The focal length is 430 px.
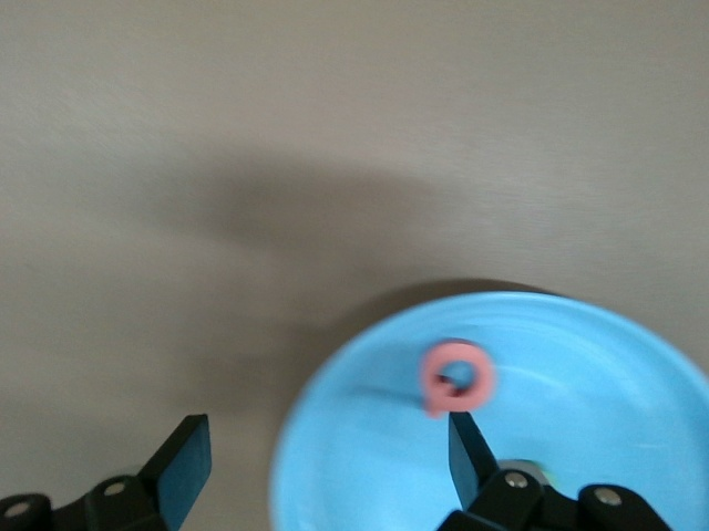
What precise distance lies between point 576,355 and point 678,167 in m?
0.091

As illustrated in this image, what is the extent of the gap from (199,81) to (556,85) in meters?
0.156

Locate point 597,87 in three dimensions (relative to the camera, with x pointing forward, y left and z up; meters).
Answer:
(0.179, -0.101, 0.076)

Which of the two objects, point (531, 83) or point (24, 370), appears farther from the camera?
point (24, 370)

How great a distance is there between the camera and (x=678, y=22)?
17.3cm

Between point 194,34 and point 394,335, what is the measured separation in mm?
160

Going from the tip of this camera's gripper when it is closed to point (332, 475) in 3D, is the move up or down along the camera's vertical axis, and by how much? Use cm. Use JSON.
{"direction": "down", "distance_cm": 3.7}

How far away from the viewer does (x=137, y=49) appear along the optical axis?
0.632 feet

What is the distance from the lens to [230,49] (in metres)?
0.189

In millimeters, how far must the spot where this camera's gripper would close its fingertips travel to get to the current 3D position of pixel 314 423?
28

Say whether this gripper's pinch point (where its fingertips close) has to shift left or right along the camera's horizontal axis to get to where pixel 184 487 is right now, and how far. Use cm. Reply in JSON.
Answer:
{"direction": "left", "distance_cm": 4.1}

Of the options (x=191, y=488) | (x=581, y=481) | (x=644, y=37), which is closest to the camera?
(x=191, y=488)

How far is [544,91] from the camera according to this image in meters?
0.181

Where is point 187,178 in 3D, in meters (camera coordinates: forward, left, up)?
(0.199, 0.079, 0.041)

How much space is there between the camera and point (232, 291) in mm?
204

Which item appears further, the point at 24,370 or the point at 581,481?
the point at 24,370

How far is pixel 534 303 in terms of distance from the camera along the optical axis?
17.3 cm

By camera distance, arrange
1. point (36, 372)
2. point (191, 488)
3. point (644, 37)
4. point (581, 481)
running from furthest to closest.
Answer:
1. point (36, 372)
2. point (581, 481)
3. point (644, 37)
4. point (191, 488)

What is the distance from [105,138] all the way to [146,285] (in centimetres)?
7.2

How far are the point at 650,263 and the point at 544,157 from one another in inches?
2.61

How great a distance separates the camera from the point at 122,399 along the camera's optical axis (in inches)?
8.51

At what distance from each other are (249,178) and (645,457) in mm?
218

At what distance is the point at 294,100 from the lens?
19.0 cm

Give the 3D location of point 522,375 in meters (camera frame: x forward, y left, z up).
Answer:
(0.192, -0.074, -0.049)

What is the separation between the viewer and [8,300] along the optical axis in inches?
8.42

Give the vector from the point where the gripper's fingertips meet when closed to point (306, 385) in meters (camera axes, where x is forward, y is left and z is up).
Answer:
(0.043, 0.014, 0.003)
